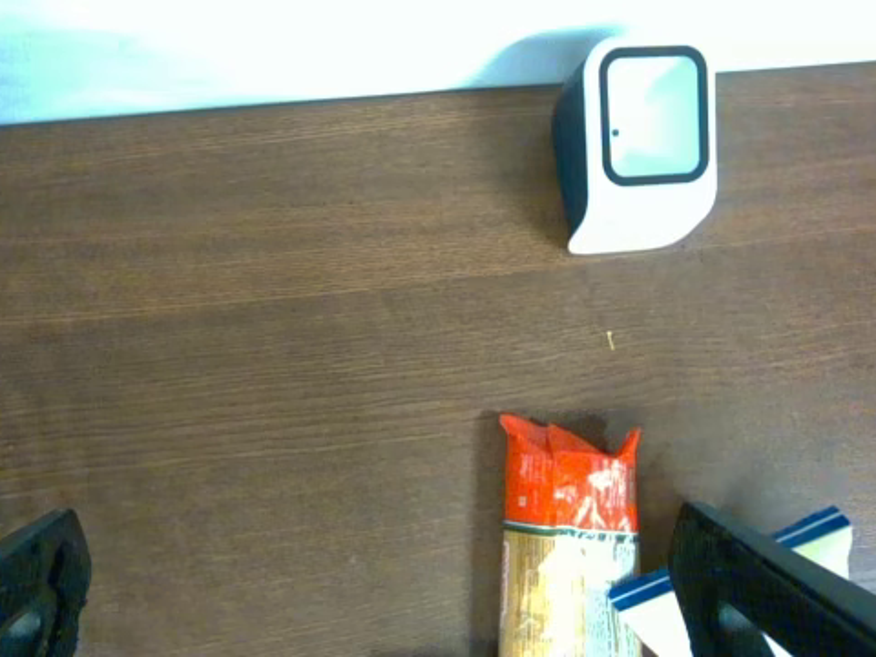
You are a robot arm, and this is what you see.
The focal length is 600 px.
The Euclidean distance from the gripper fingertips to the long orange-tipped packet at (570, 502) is 29.2 cm.
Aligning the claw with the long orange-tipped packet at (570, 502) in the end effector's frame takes 11.2 cm to the right and 17.7 cm down.
